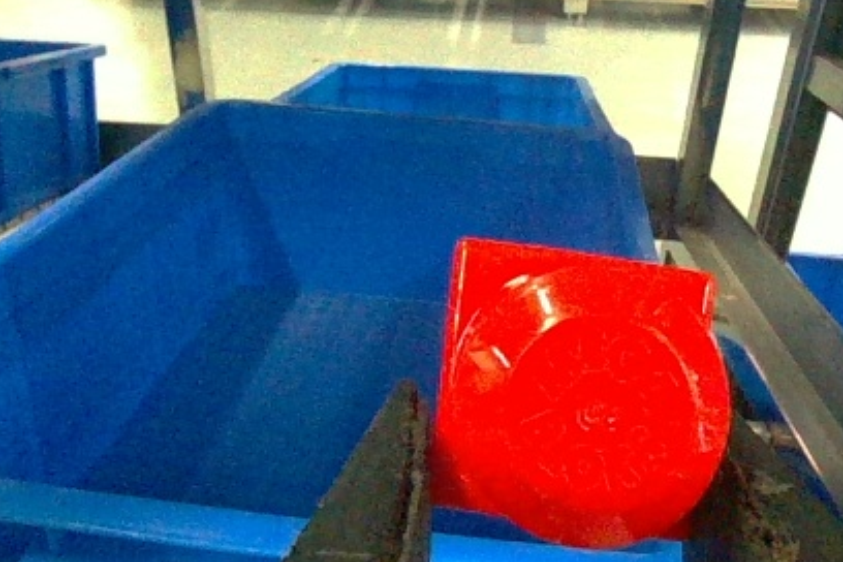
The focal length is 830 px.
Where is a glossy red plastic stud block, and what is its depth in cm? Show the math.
Pixel: (583, 383)
Endpoints: (440, 382), (730, 416)
Span in the image = √((730 - 440)² + (416 - 382)²) = 292 px
True span ≈ 2.9 cm
Depth = focal length × true span / span in the image = 830 × 2.9 / 292 = 8.2 cm
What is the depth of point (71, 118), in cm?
100.8
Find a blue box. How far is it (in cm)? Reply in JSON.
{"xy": [15, 143], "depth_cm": 90.5}
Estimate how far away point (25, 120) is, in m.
0.914
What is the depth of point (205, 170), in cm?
62.0
